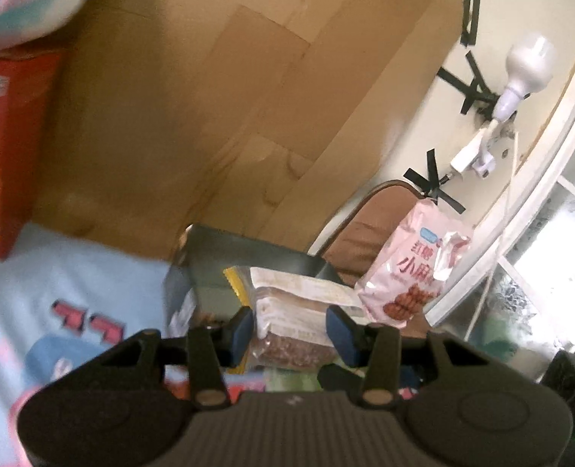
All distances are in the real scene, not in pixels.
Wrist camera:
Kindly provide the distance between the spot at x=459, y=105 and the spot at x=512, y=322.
508 millimeters.

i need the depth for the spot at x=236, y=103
277 millimeters.

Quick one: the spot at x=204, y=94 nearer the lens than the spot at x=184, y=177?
Yes.

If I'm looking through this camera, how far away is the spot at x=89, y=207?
285 millimeters.

